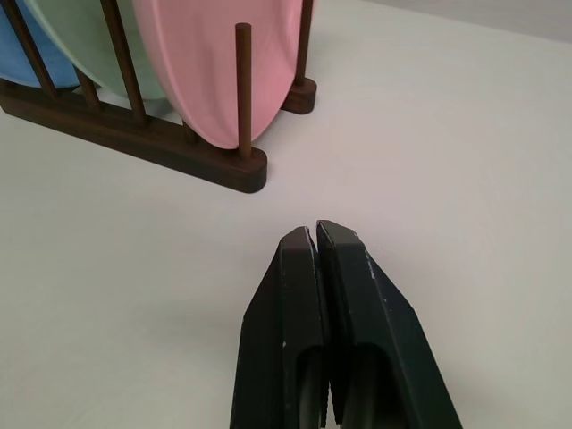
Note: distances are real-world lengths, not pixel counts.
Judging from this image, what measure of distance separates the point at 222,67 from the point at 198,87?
1.08 inches

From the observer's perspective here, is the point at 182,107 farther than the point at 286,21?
No

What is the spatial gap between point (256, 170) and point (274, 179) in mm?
23

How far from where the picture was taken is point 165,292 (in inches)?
6.99

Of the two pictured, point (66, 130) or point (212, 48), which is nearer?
point (212, 48)

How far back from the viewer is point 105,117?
24.0 cm

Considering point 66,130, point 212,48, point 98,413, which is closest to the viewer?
point 98,413

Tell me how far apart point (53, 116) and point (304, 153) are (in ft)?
0.58

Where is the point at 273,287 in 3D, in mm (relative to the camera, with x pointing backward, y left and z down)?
(-71, 2, 15)

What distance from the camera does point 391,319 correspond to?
0.06 meters

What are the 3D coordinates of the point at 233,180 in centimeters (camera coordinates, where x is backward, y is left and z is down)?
(-22.1, 3.0, -2.1)

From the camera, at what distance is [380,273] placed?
0.07 metres

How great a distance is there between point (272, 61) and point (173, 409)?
219 mm

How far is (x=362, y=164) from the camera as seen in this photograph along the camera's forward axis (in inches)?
9.64

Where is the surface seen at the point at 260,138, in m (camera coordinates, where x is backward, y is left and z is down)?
(-0.260, 0.016, -0.056)

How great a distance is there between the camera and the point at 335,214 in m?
0.21

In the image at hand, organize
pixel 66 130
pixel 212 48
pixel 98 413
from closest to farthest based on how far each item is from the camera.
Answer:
pixel 98 413, pixel 212 48, pixel 66 130

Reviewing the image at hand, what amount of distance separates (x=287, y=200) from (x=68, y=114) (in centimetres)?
16.3

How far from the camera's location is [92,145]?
0.25 metres

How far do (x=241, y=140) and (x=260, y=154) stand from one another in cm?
1.8

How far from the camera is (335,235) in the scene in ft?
0.27

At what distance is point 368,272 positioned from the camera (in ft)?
0.23

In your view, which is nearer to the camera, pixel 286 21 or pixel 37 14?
pixel 37 14
